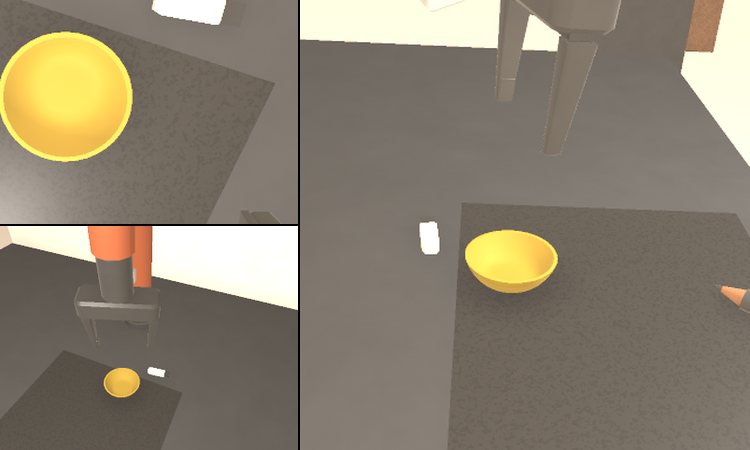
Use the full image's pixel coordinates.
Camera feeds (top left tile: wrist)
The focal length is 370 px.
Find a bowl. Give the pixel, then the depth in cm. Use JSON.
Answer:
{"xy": [65, 96], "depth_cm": 23.8}

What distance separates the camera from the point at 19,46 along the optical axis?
22.6 cm

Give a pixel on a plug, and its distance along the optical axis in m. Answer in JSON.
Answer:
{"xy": [198, 7], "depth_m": 0.232}

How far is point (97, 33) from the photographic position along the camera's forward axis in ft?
0.768

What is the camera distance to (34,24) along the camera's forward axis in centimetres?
22.4

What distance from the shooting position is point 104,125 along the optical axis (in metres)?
0.238
